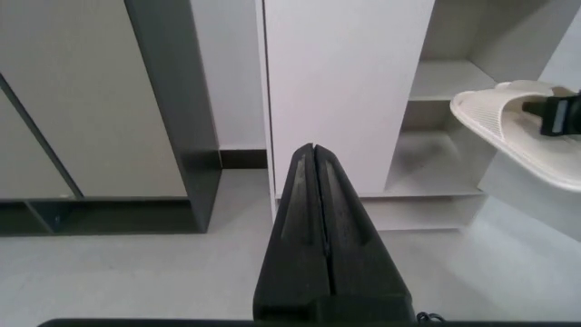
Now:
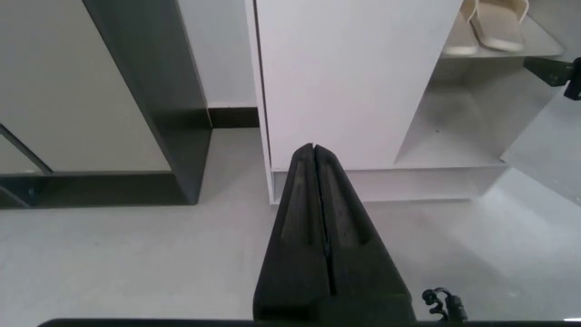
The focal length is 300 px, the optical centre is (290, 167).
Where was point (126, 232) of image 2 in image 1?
[139, 258]
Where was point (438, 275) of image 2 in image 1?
[433, 303]
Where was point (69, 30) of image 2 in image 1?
[125, 75]
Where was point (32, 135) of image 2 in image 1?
[74, 162]
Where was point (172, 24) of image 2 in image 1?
[197, 77]
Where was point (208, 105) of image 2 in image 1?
[220, 147]
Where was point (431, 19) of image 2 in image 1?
[399, 67]
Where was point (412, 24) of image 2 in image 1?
[385, 71]
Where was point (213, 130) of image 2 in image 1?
[223, 170]
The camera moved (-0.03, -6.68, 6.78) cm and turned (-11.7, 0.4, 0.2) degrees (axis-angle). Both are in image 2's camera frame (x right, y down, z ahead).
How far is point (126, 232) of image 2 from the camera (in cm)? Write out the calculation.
Match in image 1: (139, 258)
Lens distortion: small
Corrected for the turn = (139, 258) rotated by (11.7, -0.4, -0.2) degrees = (143, 195)
Parallax in y = 195 − 232 = -37 px
Pixels from centre = 195 − 167 = 28 px
Depth = (focal length × move down − pixels from centre × move ahead) / parallax = (300 × (-6.68) − 28 × 6.78) / (-37) = (-2004 − 189.84) / (-37) = -2193.84 / (-37) = 59.3 cm
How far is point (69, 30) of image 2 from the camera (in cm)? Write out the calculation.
Match in image 1: (125, 75)
Lens distortion: small
Corrected for the turn = (125, 75) rotated by (11.7, -0.4, -0.2) degrees = (107, 3)
Parallax in x = 107 − 69 = 38 px
Pixels from centre = 107 − 290 = -183 px
Depth = (focal length × move right − pixels from centre × move ahead) / parallax = (300 × (-0.03) − (-183) × 6.78) / 38 = (-9 − (-1240.74)) / 38 = 1231.74 / 38 = 32.4 cm
